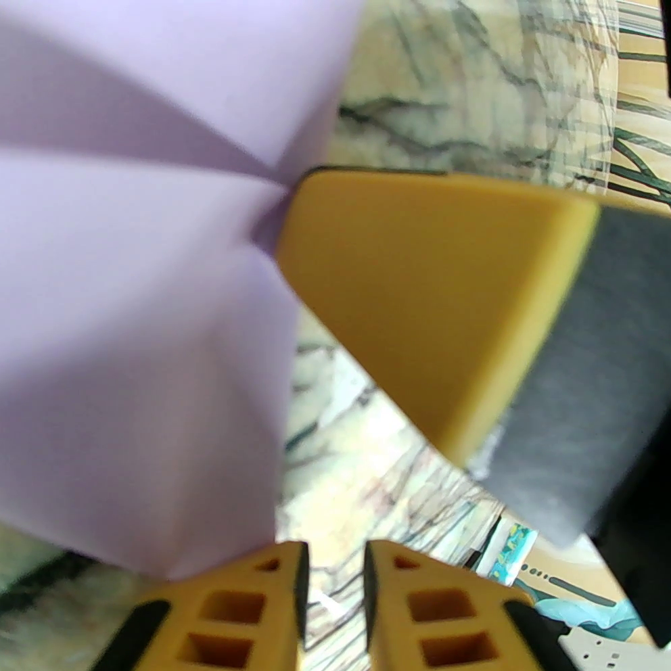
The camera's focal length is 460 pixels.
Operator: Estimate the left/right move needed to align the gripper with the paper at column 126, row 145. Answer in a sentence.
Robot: Seen from the wrist camera, the paper at column 126, row 145 is offset from the fingertips by 0.7 in to the left.
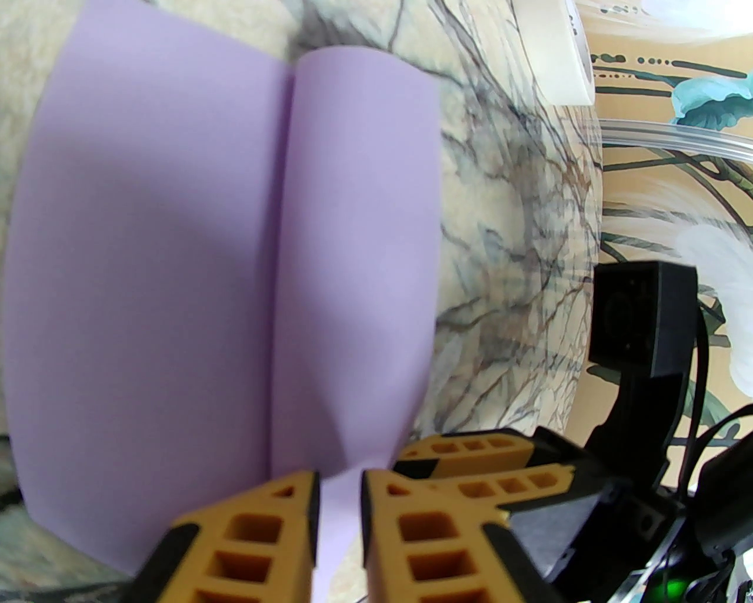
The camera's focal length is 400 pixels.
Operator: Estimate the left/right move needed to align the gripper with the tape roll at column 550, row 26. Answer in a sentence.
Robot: Seen from the wrist camera, the tape roll at column 550, row 26 is offset from the fingertips by 5.7 in to the right.
